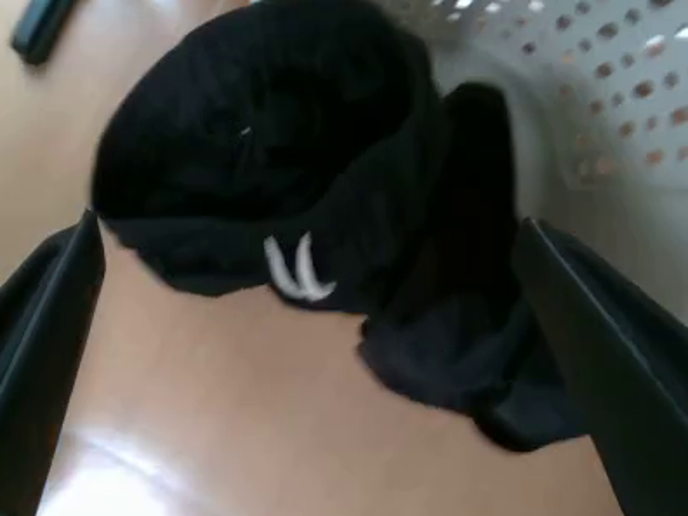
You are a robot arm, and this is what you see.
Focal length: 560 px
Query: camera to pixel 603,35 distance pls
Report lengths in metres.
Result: 0.568
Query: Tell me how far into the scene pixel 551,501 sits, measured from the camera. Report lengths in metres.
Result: 0.737
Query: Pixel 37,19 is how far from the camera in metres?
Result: 0.653
